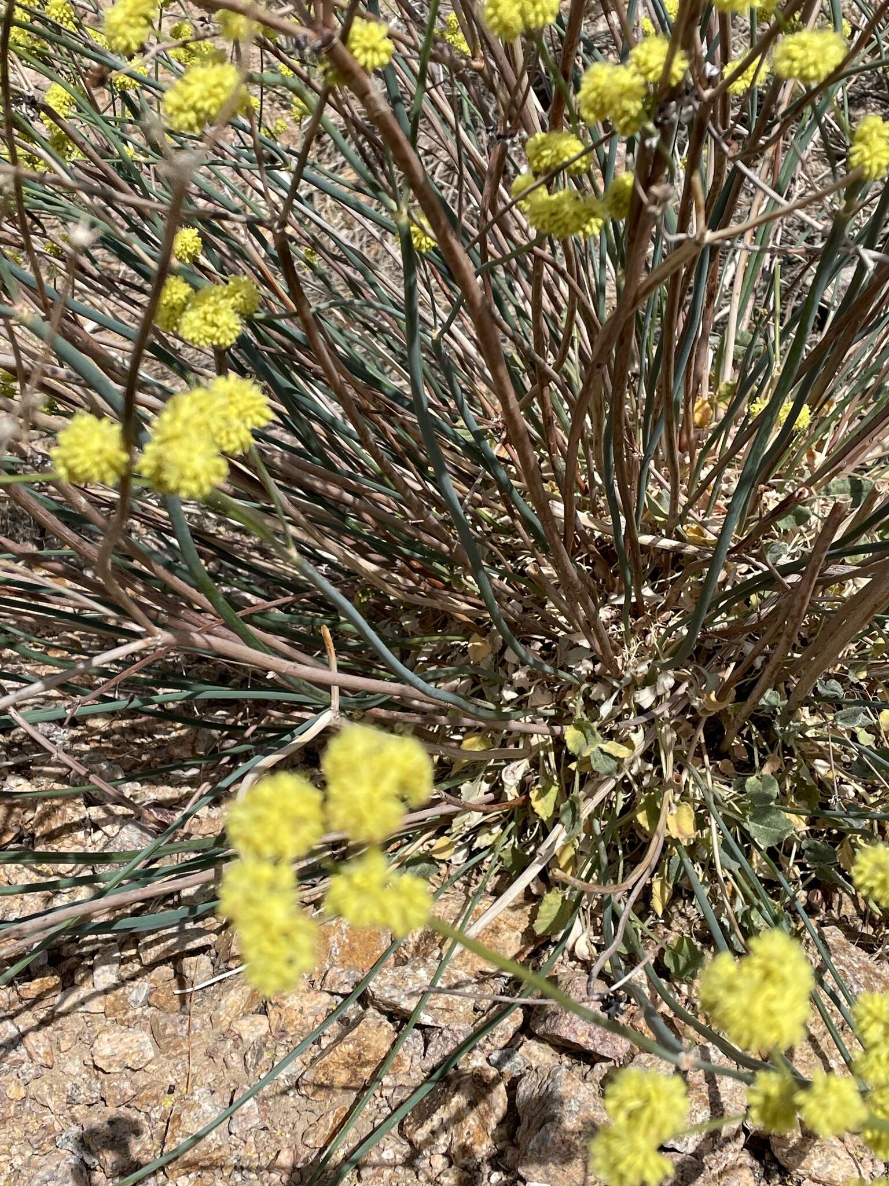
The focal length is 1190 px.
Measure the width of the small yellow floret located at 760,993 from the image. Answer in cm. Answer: 1.9 centimeters, roughly.
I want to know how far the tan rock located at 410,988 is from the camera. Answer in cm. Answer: The tan rock located at 410,988 sits about 33.9 centimeters away.
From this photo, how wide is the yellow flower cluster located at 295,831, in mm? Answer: Close to 42 millimeters.
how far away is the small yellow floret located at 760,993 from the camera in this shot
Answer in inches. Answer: Roughly 7.3 inches.
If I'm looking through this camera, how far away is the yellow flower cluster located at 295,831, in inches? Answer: It's about 6.9 inches away.
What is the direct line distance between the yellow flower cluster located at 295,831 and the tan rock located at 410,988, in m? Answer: Roughly 0.182 meters.
